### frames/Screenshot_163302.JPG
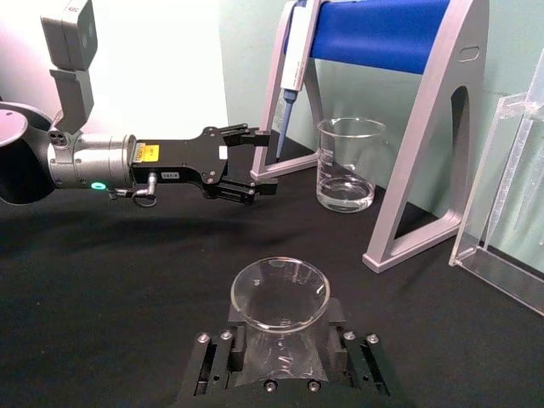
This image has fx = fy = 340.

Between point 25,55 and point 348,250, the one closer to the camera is point 348,250.
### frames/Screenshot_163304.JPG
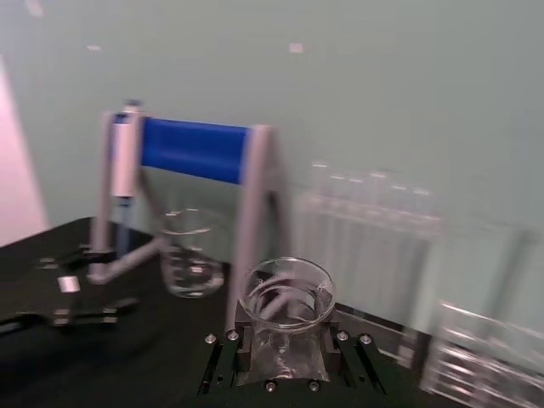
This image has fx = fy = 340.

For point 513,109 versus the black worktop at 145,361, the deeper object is the black worktop at 145,361.
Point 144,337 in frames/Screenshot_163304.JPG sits 17.4 in from the camera.
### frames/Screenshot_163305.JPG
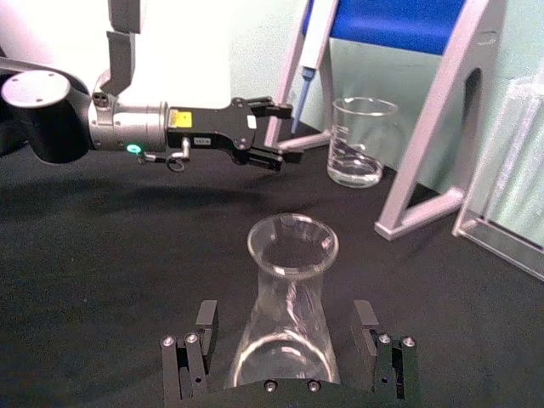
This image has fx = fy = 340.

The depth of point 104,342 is 11.0 in.
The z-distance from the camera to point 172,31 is 36.5 in.
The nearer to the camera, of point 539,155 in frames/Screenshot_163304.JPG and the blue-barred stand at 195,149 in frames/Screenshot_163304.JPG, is point 539,155 in frames/Screenshot_163304.JPG.
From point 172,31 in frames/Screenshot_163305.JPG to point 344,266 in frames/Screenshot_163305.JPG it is 34.0 in.
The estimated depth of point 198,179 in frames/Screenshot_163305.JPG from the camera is 20.7 in.
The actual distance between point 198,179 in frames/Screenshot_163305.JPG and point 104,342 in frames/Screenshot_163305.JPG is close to 11.5 in.
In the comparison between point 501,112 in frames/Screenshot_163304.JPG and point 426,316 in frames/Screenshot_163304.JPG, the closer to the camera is point 501,112 in frames/Screenshot_163304.JPG.
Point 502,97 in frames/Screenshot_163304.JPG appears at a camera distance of 12.8 in.
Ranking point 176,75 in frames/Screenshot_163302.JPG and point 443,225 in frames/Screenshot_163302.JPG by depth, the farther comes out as point 176,75 in frames/Screenshot_163302.JPG.
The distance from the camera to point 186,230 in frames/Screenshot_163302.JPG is 17.9 in.
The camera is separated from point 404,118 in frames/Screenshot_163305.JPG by 21.1 in.
